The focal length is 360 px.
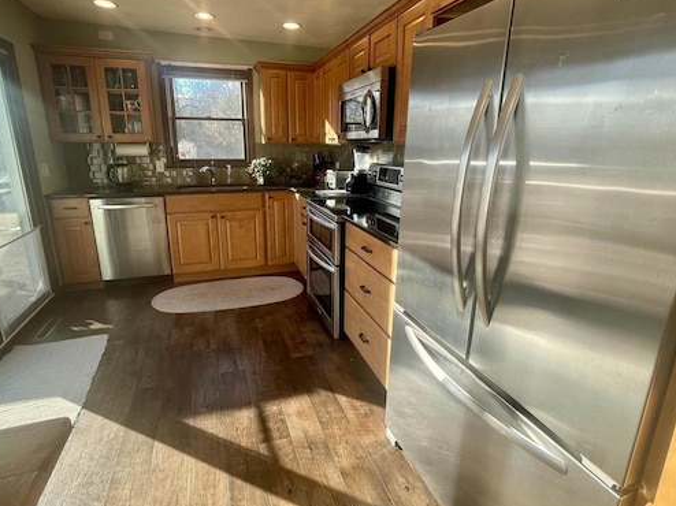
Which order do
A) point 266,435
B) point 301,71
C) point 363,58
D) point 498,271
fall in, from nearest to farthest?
point 498,271
point 266,435
point 363,58
point 301,71

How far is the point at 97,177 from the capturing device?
359 cm

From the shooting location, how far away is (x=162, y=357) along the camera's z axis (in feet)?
7.87

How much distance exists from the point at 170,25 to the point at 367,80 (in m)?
2.23

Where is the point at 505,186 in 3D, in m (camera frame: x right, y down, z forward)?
(0.45, -0.18, 0.96)

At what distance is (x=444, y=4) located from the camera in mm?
1380

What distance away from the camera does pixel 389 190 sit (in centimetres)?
268

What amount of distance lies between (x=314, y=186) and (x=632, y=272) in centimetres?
363

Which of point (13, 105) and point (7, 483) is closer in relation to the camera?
point (7, 483)

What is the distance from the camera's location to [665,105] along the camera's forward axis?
0.65m

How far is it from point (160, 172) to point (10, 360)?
219 centimetres

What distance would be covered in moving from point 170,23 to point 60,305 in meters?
2.75

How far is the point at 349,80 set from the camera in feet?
9.33

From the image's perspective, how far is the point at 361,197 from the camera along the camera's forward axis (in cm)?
304

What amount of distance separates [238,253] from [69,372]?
5.95 feet

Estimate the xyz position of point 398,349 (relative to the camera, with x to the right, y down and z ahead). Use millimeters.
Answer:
(266, 419, 1615)

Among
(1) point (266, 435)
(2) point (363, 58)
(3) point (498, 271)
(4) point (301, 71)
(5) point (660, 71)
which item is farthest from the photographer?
(4) point (301, 71)

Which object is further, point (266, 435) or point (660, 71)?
point (266, 435)

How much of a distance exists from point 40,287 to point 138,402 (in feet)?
6.11

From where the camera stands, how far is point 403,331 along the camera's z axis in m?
1.56

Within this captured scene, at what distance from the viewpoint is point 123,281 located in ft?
11.6

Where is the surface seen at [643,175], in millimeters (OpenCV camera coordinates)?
(588, -152, 695)

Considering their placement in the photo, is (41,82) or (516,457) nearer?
(516,457)
